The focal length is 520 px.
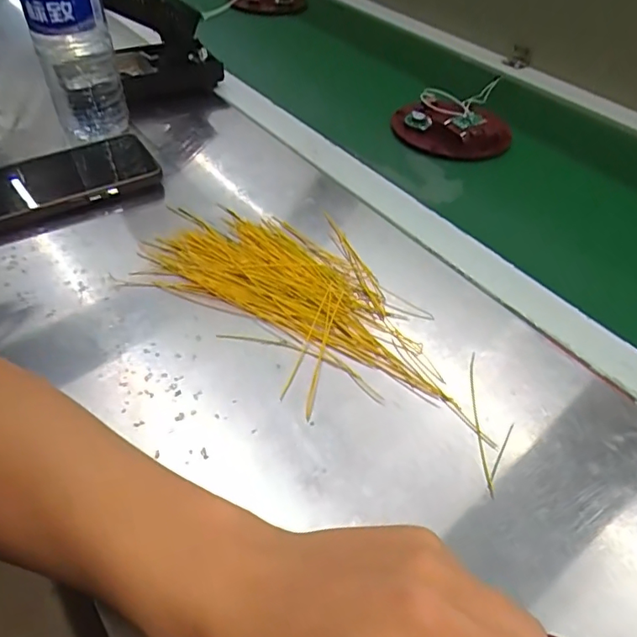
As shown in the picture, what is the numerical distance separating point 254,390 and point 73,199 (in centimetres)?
23.6

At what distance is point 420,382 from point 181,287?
0.574 ft

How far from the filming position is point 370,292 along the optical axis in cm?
36.3

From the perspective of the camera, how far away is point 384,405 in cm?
30.5

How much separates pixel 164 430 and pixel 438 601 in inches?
6.94

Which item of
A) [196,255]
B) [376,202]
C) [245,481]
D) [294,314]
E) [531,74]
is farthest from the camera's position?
[531,74]

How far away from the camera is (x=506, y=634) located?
0.168 m

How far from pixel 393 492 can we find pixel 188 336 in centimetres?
15.8

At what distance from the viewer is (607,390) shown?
12.50 inches

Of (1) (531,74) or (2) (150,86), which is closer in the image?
(2) (150,86)

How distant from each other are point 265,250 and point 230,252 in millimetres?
26

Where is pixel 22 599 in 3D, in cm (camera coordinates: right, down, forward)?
(-55.7, 52.9, 98.5)

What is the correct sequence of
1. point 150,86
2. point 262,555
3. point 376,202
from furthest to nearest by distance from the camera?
point 150,86 → point 376,202 → point 262,555

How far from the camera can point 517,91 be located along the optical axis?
0.620 m

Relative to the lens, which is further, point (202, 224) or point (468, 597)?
point (202, 224)

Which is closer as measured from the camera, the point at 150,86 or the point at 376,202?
the point at 376,202

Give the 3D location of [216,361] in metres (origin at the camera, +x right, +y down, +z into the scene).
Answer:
(-0.062, 0.026, 0.320)

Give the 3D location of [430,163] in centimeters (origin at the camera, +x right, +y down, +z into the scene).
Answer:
(10.7, -14.8, 49.9)

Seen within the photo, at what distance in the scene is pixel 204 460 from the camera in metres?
0.276

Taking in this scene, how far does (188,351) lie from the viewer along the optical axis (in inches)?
12.80

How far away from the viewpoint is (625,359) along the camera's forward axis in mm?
338

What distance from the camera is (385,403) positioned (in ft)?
1.000

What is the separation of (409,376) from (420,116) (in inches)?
12.81
